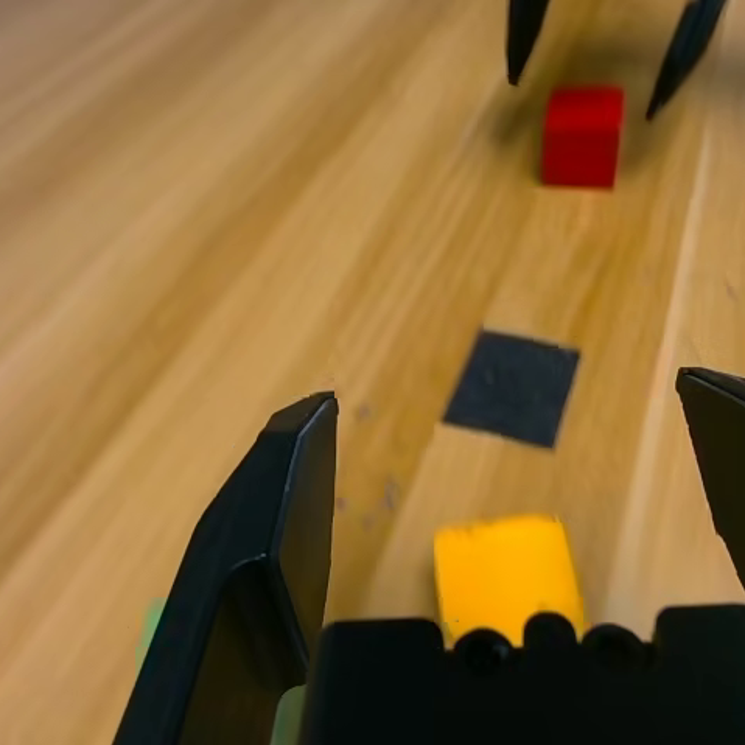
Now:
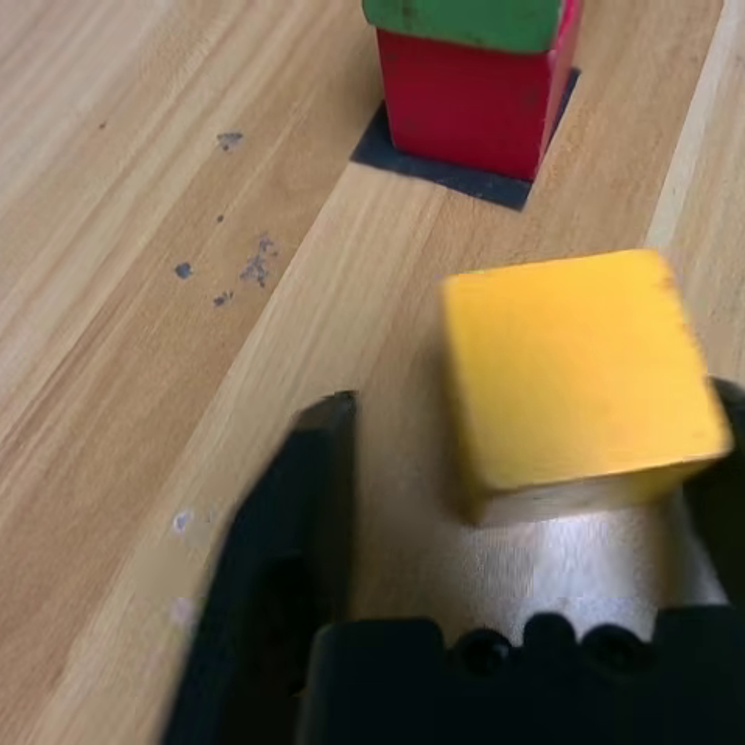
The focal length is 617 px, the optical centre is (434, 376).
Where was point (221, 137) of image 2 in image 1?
[355, 412]
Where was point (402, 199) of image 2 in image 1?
[475, 448]
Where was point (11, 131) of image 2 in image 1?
[221, 416]
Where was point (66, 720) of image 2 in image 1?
out of view
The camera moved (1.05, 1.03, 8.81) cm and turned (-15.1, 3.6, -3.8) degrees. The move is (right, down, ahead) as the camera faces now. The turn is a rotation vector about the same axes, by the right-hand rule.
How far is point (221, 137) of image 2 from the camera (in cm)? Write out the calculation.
Same point in image 1: (355, 412)
Lens distortion: small
With the camera's turn undone = (355, 412) rotated by (15.1, -3.6, 3.8) degrees = (316, 240)
Disparity in y = 240 - 137 = 103 px
Pixels from centre = 240 - 376 = -136 px
Depth = (focal length * move down - pixels from centre * move ahead) / disparity = (617 * 1.03 - (-136) * 8.81) / 103 = (635.51 - (-1198.16)) / 103 = 1833.67 / 103 = 17.8 cm
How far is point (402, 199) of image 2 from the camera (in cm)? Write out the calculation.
Same point in image 1: (475, 448)
Lens distortion: small
With the camera's turn undone = (475, 448) rotated by (15.1, -3.6, 3.8) degrees = (437, 286)
Disparity in y = 286 - 199 = 87 px
Pixels from centre = 286 - 376 = -90 px
Depth = (focal length * move down - pixels from centre * move ahead) / disparity = (617 * 1.03 - (-90) * 8.81) / 87 = (635.51 - (-792.9)) / 87 = 1428.41 / 87 = 16.4 cm
